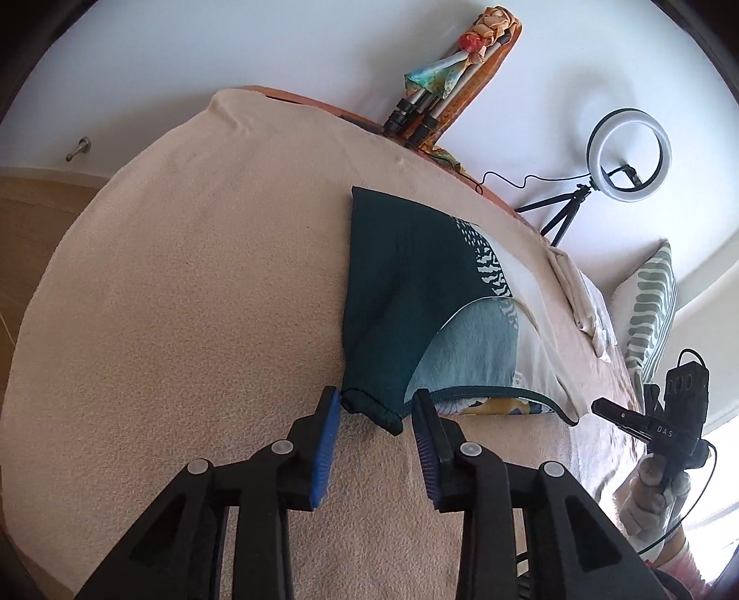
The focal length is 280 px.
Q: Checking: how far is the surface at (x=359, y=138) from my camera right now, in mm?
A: around 333 millimeters
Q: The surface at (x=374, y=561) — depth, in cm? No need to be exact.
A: around 11 centimeters
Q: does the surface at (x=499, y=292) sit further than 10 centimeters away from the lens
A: yes
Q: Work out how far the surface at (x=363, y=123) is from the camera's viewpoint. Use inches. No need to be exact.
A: around 15 inches
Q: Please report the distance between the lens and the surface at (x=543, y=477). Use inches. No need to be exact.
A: around 2 inches
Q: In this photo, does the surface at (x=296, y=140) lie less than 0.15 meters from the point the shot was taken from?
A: no
